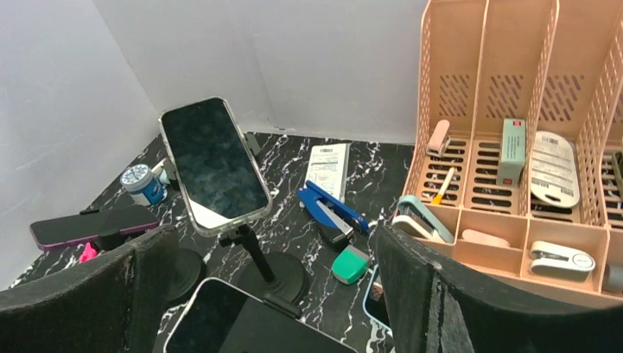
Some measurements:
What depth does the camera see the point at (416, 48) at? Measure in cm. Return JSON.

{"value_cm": 65.2}

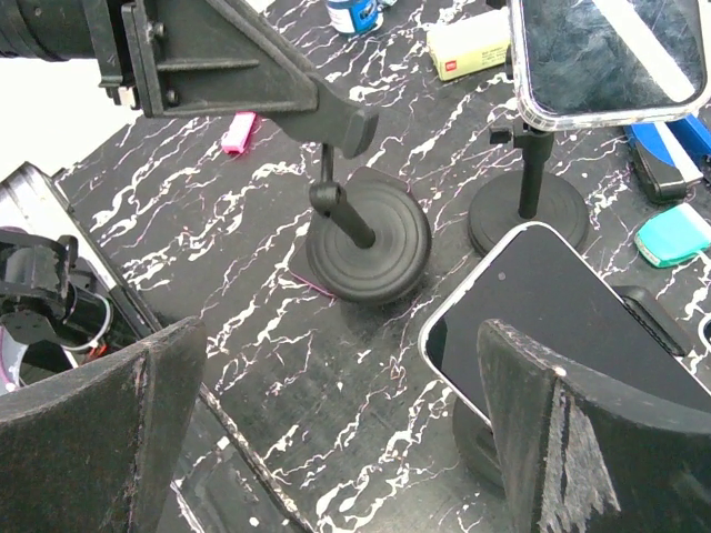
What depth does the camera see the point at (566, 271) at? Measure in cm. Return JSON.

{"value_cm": 18.3}

